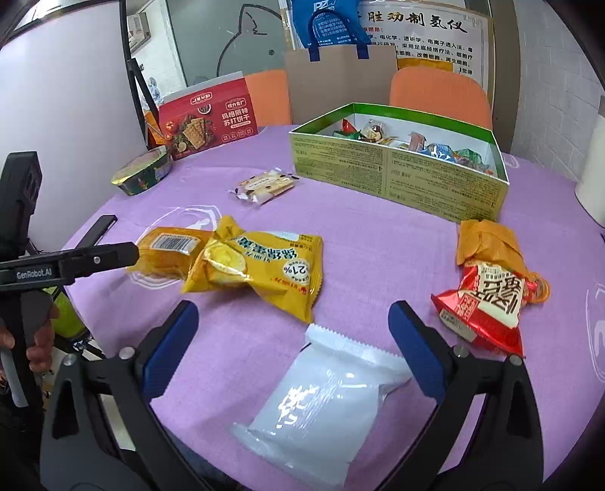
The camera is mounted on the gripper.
Q1. How far is the spot at column 169, row 90 from me, looking through this camera?
1: 748 millimeters
2: 227 millimeters
3: 412 millimeters
4: 1357 millimeters
A1. 4

Q2. Estimate how far from the lens the spot at column 418, row 297 is.
1: 90 millimeters
2: 167 millimeters
A2. 2

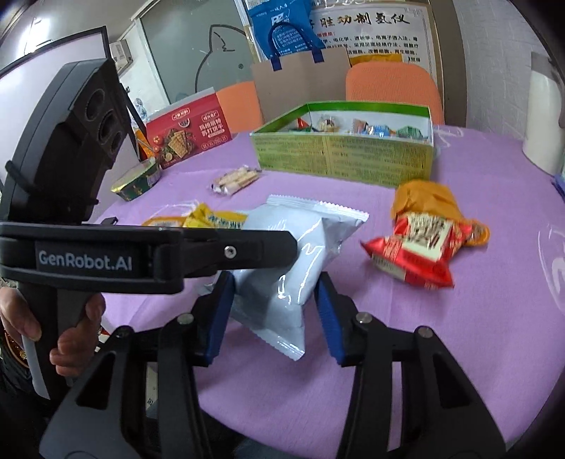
Q3. How far is the spot at column 155, row 117 from me, looking through this camera?
1: 292 millimeters
2: 158 millimeters
3: 538 millimeters
4: 86 millimeters
A3. 3

Q4. Estimate how far from the lens the spot at column 215, row 389 is.
1: 602 millimeters
2: 277 millimeters
3: 128 millimeters
4: 1306 millimeters
A4. 3

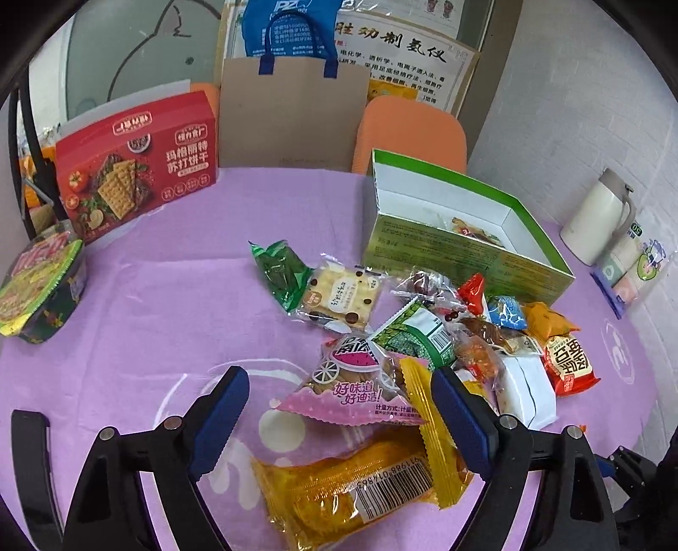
Q5. How far is the spot at column 156, row 242 from me, looking through this camera?
1: 243 millimeters
2: 104 millimeters
3: 159 millimeters
A5. 1

Q6. Estimate how far from the lens the spot at column 301, row 349 is.
1: 285 millimeters
2: 412 millimeters
3: 136 millimeters
4: 197 millimeters
A6. 4

